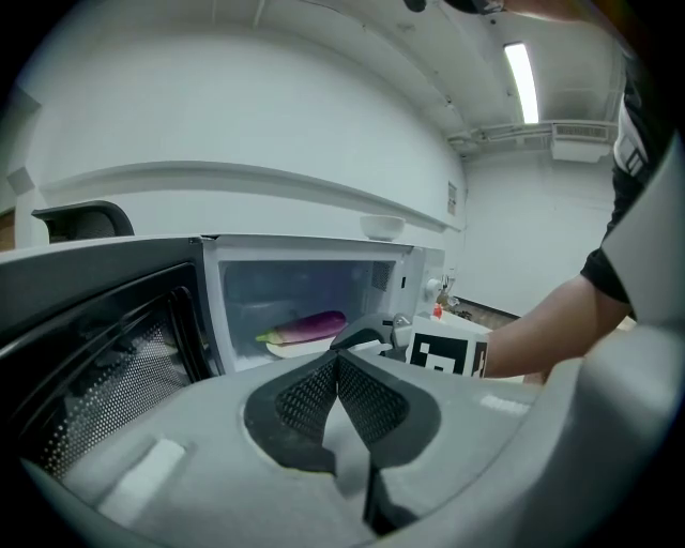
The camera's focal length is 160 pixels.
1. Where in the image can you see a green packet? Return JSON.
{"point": null}
2. Camera-wise, pixel (407, 323) or the eggplant at (311, 325), which is closer? Return JSON.
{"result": "pixel (407, 323)"}
3. In this image, is pixel (405, 185) over 300 cm away from the camera? Return JSON.
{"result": false}
